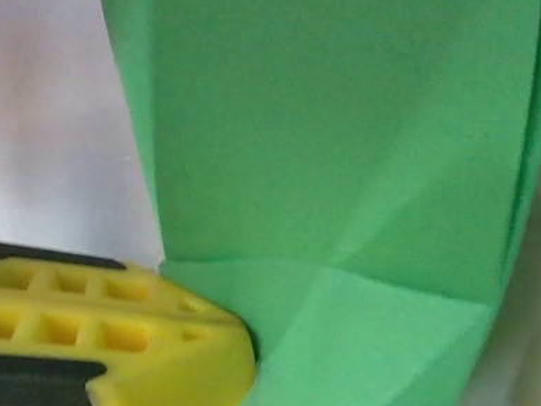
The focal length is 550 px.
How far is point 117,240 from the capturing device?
159 millimetres

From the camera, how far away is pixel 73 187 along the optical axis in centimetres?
17.1

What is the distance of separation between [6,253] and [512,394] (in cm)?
11.2

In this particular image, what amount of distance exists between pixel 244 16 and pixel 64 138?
85 mm

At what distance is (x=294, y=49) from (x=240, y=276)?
0.168 feet

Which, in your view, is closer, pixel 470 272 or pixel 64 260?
pixel 470 272

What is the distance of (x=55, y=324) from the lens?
0.110 m

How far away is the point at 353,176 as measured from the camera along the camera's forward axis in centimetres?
9.5

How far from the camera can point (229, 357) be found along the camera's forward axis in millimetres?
117

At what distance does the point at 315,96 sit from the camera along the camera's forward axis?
0.097 metres

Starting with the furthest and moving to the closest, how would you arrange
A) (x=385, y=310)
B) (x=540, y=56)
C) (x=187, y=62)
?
(x=187, y=62) → (x=385, y=310) → (x=540, y=56)

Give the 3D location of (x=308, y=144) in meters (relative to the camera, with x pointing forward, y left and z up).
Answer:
(0.100, -0.007, 0.010)

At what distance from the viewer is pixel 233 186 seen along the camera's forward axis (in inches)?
4.59

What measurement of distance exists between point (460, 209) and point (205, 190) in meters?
0.061

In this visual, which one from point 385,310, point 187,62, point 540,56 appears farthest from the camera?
point 187,62

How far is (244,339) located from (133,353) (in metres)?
0.026

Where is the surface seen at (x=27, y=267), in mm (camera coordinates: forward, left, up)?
(126, 55, -15)

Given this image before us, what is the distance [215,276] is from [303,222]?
0.033 m

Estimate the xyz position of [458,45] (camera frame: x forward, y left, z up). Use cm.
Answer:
(7.7, -2.6, 2.2)

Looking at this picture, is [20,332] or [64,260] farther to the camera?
[64,260]

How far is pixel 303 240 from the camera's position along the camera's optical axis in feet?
0.350

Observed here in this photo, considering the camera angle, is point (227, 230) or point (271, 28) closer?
point (271, 28)

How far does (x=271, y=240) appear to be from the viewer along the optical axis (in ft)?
0.371
